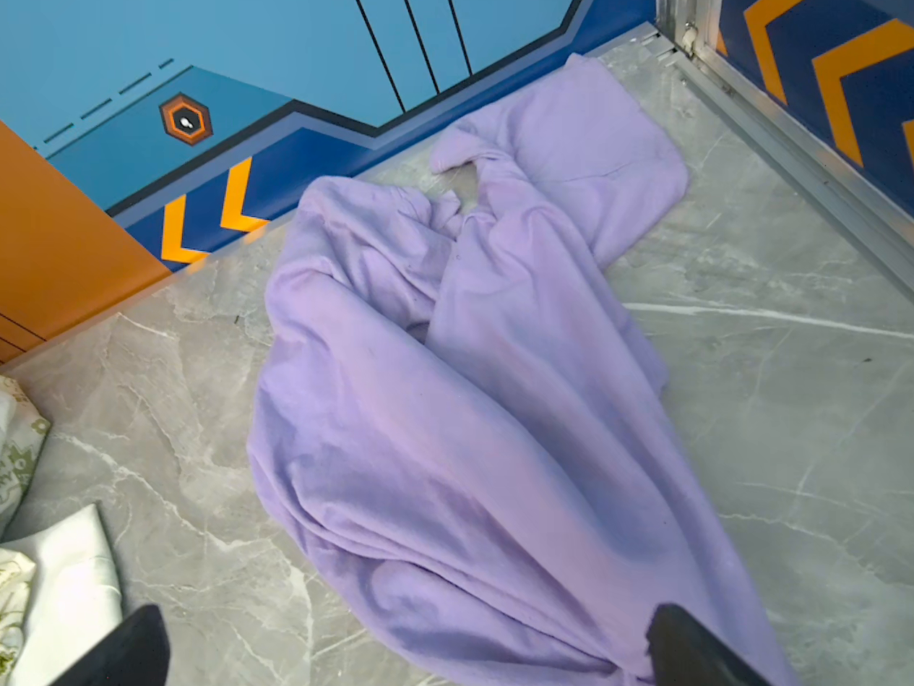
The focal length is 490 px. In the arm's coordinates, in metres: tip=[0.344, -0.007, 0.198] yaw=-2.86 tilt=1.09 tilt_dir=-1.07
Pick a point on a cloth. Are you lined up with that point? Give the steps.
Cloth: at (469, 462)
Where the gripper would land if lowered straight down: (546, 665)
Offset right in the image ≈ -0.022 m
Offset up in the image ≈ 0.087 m
Image right, in the arm's axes = (cos(yaw), sin(yaw)) = (cos(-2.86), sin(-2.86)) = (-0.961, -0.278)
Image up, in the arm's axes = (-sin(yaw), cos(yaw)) = (0.278, -0.961)
Move = offset right × image right + offset up × image up = -0.022 × (-0.961, -0.278) + 0.087 × (0.278, -0.961) = (0.045, -0.077) m
Goal = tip + move = (0.344, -0.007) + (0.045, -0.077) = (0.389, -0.084) m
Length of the move = √(0.045² + (-0.077)²) = 0.089 m
Lined up (within 0.02 m)? 0.089 ≥ 0.02, so no
